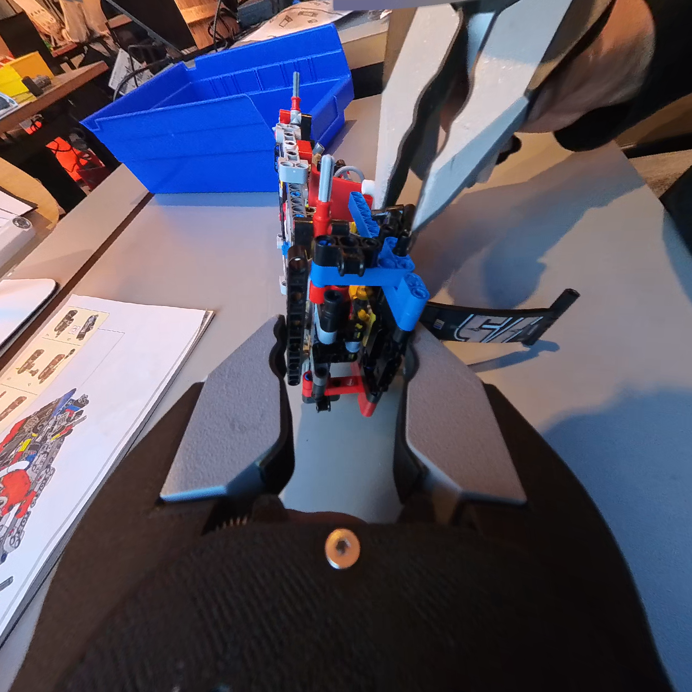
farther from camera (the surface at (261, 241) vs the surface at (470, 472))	the surface at (261, 241)
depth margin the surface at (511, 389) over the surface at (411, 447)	0.099 m
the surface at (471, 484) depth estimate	0.064 m
